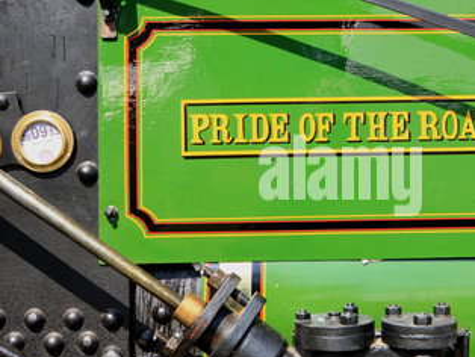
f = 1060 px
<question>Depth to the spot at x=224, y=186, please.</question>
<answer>Roughly 1.53 m</answer>
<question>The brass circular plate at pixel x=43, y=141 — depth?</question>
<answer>Roughly 1.53 m</answer>
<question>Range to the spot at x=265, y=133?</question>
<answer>Roughly 1.53 m</answer>
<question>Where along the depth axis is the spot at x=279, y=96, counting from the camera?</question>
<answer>Roughly 1.53 m</answer>
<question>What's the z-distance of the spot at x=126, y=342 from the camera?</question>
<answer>Roughly 1.53 m</answer>
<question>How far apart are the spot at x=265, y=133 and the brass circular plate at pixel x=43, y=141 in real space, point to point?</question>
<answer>Roughly 0.32 m</answer>
